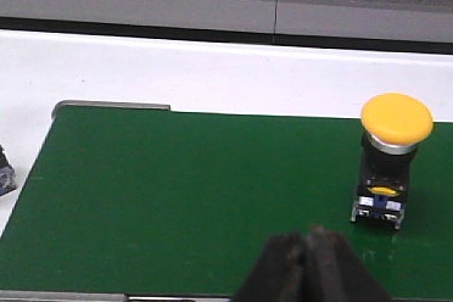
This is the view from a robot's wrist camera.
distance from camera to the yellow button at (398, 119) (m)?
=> 0.317 m
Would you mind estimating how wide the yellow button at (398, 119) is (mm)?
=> 38 mm
